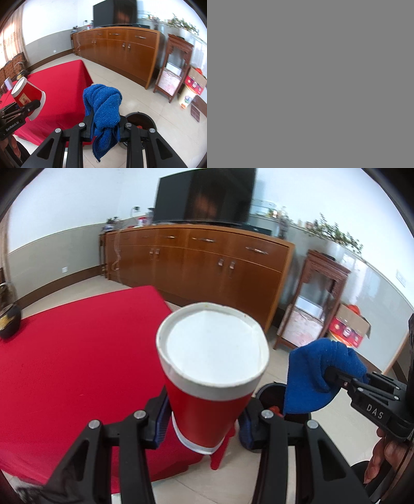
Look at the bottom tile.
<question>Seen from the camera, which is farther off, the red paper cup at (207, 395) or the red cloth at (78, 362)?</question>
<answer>the red cloth</answer>
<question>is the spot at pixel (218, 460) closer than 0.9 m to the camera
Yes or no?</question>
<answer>yes</answer>
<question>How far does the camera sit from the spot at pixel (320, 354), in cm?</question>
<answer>14.7 cm</answer>
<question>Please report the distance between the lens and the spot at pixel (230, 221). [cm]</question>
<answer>103.5 cm</answer>
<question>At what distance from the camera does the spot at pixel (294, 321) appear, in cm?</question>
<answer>97.4 cm</answer>
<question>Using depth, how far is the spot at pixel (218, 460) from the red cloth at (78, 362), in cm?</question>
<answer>45.4 cm</answer>
